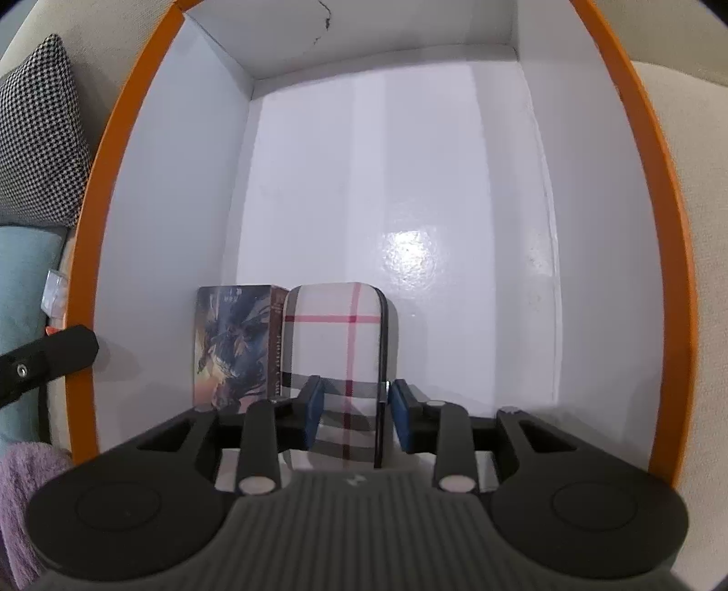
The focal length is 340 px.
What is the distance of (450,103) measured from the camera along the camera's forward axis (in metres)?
0.172

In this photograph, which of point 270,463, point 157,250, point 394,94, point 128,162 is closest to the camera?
point 270,463

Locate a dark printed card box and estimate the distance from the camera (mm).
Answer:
[235,343], 153 mm

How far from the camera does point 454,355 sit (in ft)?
0.514

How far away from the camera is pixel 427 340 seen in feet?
0.524

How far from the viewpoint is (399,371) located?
157 millimetres

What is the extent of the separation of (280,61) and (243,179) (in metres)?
0.093

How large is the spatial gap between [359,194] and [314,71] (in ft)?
0.382

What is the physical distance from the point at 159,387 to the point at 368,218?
142 millimetres

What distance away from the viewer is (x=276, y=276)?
186 millimetres

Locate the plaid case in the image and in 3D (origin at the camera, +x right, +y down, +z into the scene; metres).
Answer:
[335,359], at (-0.013, 0.020, 0.134)

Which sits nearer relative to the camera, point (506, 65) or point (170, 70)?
point (170, 70)

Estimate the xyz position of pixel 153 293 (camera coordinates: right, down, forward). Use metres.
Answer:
(-0.106, -0.008, 0.142)

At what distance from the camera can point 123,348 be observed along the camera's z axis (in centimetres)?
12.4

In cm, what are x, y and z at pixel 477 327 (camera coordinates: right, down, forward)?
(5.3, 0.8, 15.7)

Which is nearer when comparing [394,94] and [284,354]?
[284,354]

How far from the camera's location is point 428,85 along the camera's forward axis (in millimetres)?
177

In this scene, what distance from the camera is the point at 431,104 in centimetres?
17.6

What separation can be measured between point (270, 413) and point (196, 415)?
0.068 ft
